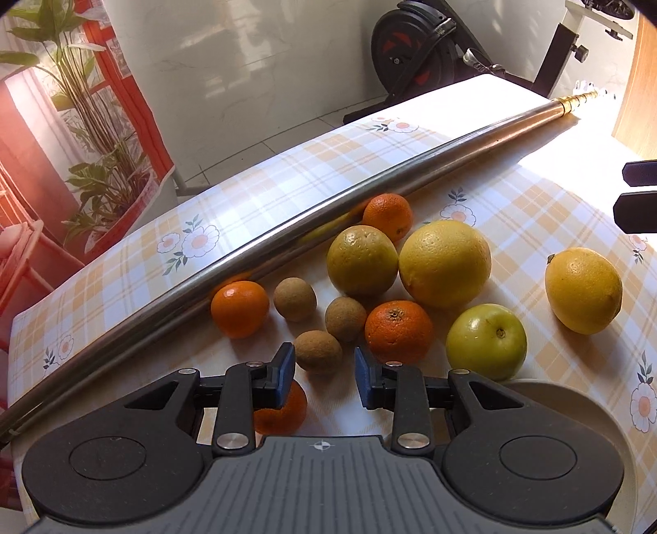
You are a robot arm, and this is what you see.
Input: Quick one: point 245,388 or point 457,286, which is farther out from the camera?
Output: point 457,286
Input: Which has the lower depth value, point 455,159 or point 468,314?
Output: point 468,314
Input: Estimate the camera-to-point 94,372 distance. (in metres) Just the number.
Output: 0.183
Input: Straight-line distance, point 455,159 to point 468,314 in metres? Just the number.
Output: 0.174
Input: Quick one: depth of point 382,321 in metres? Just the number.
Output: 0.164
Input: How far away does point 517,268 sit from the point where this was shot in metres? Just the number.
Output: 0.200
